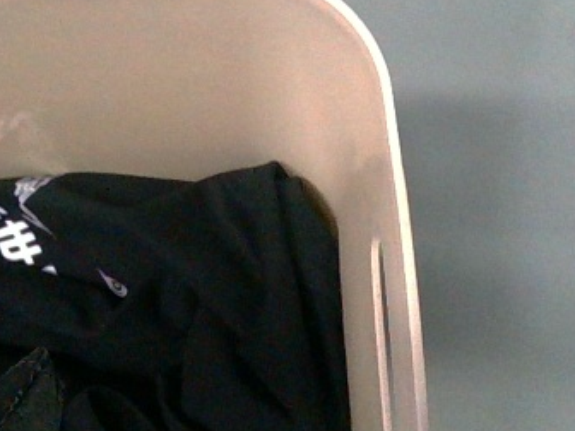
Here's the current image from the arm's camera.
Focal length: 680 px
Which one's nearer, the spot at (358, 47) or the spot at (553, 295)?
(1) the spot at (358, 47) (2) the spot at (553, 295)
(1) the spot at (358, 47)
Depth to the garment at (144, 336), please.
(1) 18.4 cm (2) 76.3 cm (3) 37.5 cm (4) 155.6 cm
(3) 37.5 cm
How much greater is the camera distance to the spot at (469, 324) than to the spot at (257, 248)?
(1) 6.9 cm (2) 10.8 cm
(1) 6.9 cm
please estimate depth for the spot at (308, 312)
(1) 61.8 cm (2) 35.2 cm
(2) 35.2 cm
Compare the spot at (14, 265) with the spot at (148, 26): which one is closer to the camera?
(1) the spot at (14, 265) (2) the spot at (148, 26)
(2) the spot at (148, 26)
